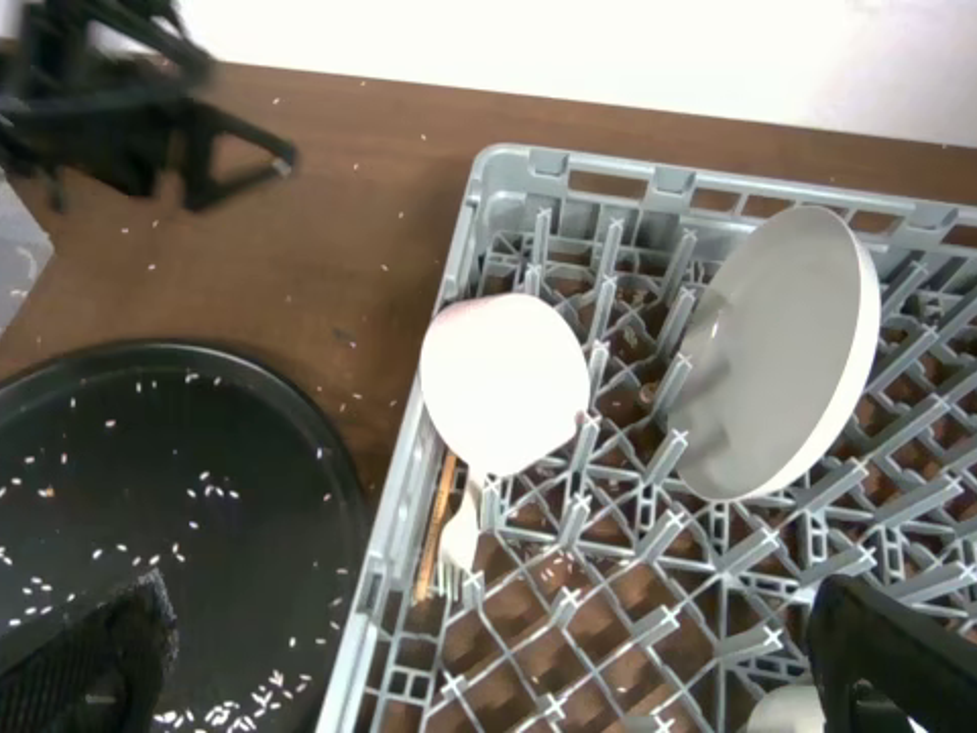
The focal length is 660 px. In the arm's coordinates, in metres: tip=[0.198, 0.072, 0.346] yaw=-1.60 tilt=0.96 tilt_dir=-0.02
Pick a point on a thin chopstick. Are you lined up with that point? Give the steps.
Thin chopstick: pixel (438, 516)
Where the gripper would land if lowered straight down: (485, 715)
Gap right in the picture: about -0.033 m
Gap up in the picture: about 0.121 m
Picture right, in the arm's axes = (cos(yaw), sin(yaw)) = (cos(-1.60), sin(-1.60)) = (-0.029, -1.000)
Picture up, in the arm's axes = (-sin(yaw), cos(yaw)) = (1.000, -0.029)
Move = gap right * picture right + gap up * picture up = -0.033 * (-0.029, -1.000) + 0.121 * (1.000, -0.029) = (0.122, 0.029) m
Goal = tip + move = (0.198, 0.072) + (0.122, 0.029) = (0.320, 0.101) m
Distance to move = sqrt(0.122^2 + 0.029^2) = 0.125 m
Lined up (within 0.02 m)? 0.125 >= 0.02, so no
